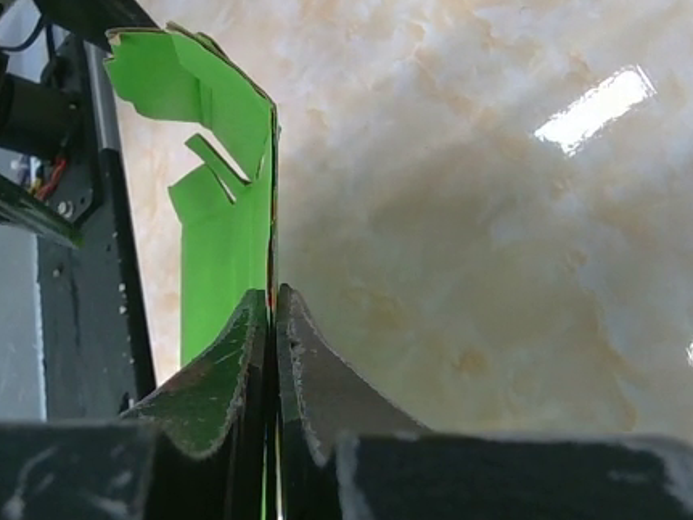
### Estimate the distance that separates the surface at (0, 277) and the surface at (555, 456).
638 mm

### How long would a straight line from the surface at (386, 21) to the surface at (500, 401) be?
192 mm

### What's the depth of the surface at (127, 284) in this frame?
437 mm

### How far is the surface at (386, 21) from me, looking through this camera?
318 mm

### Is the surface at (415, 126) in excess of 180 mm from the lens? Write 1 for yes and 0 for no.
1

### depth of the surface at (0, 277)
574 mm

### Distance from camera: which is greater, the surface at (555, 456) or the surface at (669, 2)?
the surface at (669, 2)

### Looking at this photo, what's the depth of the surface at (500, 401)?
251 mm

